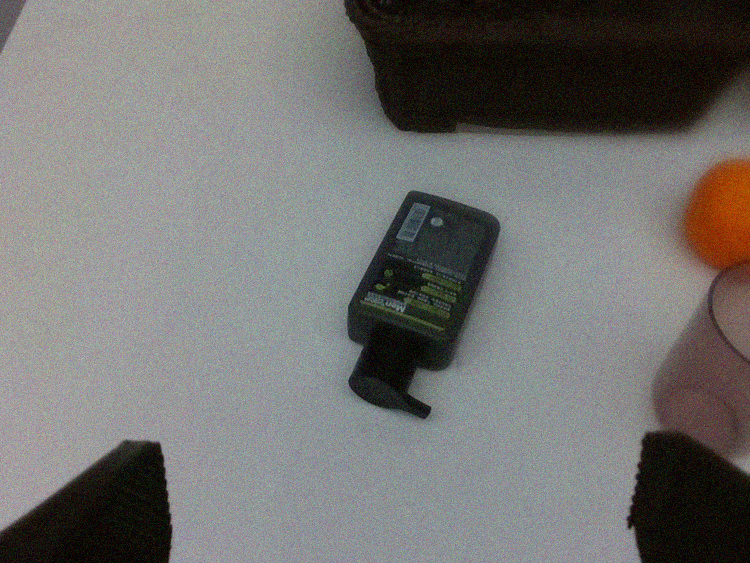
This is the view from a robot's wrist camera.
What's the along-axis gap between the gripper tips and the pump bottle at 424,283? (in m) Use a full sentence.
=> Ignoring sideways offset, the pump bottle at 424,283 is ahead of the fingertips along the approach axis by 0.281 m.
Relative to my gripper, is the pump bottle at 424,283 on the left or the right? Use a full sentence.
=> In this image, the pump bottle at 424,283 sits on the gripper's right.
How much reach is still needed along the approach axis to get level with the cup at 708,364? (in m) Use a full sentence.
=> The gripper's remaining advance to be level with the cup at 708,364 is 0.202 m.
